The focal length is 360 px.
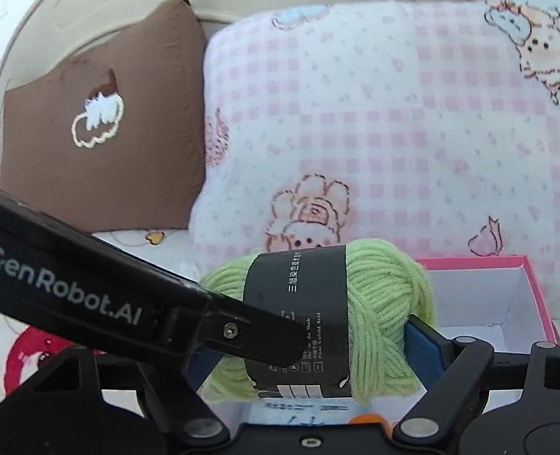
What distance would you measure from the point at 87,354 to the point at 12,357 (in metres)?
0.561

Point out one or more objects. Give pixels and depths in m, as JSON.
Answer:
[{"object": "brown pillow", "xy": [107, 125], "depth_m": 0.535}]

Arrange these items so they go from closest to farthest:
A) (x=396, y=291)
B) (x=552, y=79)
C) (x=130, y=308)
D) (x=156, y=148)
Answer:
(x=130, y=308) < (x=396, y=291) < (x=552, y=79) < (x=156, y=148)

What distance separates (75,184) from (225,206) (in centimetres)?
34.5

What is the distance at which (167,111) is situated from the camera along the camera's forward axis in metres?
0.502

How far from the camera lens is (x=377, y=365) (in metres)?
0.123

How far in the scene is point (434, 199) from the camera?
370 mm

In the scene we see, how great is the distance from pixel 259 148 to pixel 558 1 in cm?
48.8

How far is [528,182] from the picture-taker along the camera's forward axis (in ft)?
1.068

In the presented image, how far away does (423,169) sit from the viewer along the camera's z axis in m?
0.372

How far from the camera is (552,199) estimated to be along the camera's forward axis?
315 millimetres

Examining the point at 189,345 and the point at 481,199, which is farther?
the point at 481,199

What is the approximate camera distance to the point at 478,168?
0.347 metres

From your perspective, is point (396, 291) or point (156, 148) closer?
point (396, 291)

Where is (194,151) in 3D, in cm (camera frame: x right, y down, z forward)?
(-12.7, -11.1, 52.5)

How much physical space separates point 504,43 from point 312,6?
0.250 meters

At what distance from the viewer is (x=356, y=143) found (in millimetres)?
399

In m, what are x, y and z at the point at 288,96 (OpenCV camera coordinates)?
(0.008, -0.158, 0.424)
